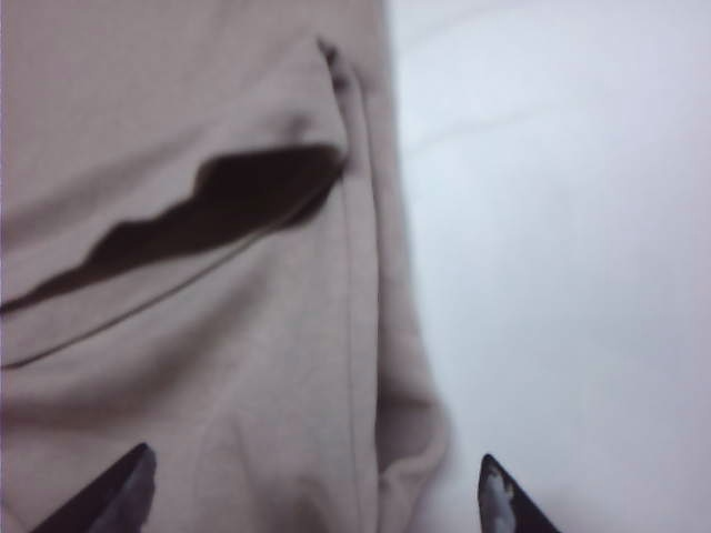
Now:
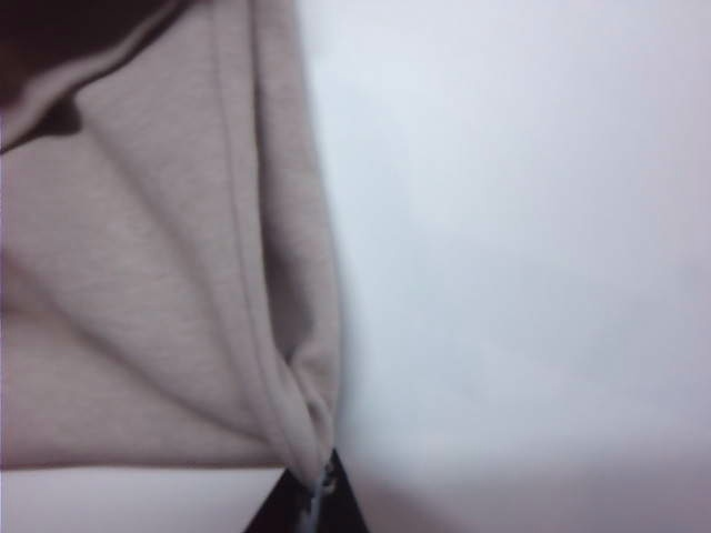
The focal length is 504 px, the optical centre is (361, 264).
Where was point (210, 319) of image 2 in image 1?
out of view
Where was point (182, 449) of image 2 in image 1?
out of view
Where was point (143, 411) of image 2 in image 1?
out of view
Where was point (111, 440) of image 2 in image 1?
out of view
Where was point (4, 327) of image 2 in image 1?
out of view
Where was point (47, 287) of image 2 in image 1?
out of view
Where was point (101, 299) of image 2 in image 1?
out of view
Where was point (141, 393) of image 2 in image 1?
out of view
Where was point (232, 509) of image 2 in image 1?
out of view
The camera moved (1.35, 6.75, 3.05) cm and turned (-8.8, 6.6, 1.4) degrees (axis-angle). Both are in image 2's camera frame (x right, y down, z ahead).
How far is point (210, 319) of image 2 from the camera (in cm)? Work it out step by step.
In image 1: out of view, so can't triangulate
Estimated depth ≈ 13.3 cm
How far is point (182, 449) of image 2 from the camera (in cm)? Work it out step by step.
In image 1: out of view, so can't triangulate
Estimated depth ≈ 14.1 cm
